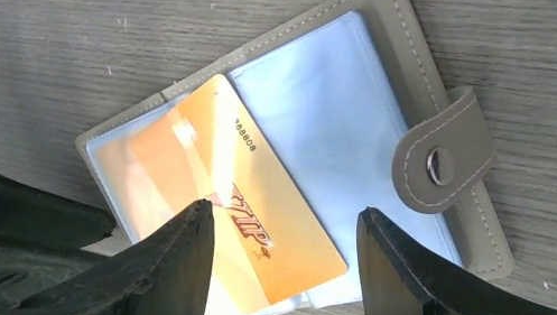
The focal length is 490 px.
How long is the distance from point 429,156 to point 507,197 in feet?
0.145

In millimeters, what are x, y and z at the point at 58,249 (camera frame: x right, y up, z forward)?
(-87, -36, 193)

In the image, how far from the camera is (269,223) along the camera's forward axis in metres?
0.183

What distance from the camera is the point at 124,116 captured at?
214 millimetres

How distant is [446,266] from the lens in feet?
0.311

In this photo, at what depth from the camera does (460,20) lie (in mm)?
142

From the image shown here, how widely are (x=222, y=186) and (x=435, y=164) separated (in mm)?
86

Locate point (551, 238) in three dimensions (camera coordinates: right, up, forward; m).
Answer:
(0.086, -0.025, 0.149)

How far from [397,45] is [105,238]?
170mm

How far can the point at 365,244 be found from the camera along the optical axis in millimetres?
126

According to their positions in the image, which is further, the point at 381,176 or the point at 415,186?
the point at 381,176

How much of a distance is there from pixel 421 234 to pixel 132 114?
0.130 meters

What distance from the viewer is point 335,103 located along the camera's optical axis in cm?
15.8

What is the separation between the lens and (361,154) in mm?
161

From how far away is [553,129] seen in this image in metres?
0.139

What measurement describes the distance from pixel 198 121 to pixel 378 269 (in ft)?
0.317

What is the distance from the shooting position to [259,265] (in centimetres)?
19.1

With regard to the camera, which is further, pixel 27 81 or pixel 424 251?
pixel 27 81

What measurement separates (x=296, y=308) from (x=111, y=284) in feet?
0.396

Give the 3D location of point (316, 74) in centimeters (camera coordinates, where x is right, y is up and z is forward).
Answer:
(1.3, 2.7, 15.8)

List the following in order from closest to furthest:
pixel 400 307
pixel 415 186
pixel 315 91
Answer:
pixel 400 307
pixel 415 186
pixel 315 91

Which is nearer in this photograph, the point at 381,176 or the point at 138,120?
the point at 381,176

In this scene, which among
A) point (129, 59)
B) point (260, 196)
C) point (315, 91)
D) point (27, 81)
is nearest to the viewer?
point (315, 91)
